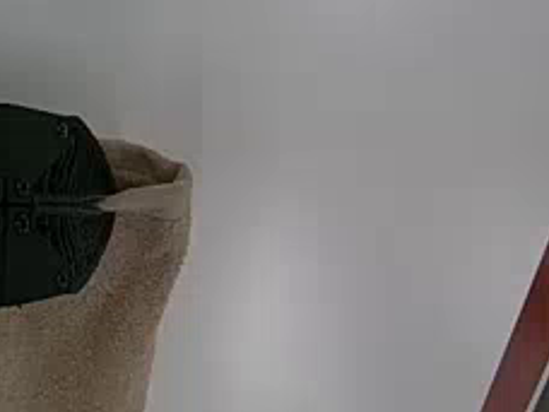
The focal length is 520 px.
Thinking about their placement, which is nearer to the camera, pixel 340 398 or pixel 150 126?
pixel 150 126

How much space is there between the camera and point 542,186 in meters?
0.448

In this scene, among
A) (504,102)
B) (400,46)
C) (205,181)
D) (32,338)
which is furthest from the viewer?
(504,102)

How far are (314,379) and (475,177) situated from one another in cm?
19.1

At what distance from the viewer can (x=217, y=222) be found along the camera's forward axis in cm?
27.5

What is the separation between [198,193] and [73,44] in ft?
0.295

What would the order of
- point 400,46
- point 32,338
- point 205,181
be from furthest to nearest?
point 400,46
point 205,181
point 32,338

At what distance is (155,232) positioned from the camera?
0.225 m

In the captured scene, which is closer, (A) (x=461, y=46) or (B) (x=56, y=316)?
(B) (x=56, y=316)

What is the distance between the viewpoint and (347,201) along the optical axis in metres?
0.321

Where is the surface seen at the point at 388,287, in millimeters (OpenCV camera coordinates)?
(84, 60, 380)

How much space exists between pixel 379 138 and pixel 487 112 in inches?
4.09

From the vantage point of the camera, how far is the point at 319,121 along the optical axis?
285mm

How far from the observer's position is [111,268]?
9.00 inches

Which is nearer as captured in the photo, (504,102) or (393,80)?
(393,80)

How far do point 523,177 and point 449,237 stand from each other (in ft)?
0.296

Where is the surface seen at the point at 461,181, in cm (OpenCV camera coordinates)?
(13.7, -1.8, 37.8)

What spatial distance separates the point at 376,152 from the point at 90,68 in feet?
0.576

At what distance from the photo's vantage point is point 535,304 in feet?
8.242

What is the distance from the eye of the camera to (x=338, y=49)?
0.898ft

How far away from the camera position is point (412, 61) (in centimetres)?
30.6

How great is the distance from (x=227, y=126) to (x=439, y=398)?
0.373m

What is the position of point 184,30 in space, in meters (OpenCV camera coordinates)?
(-0.039, -0.076, 0.226)
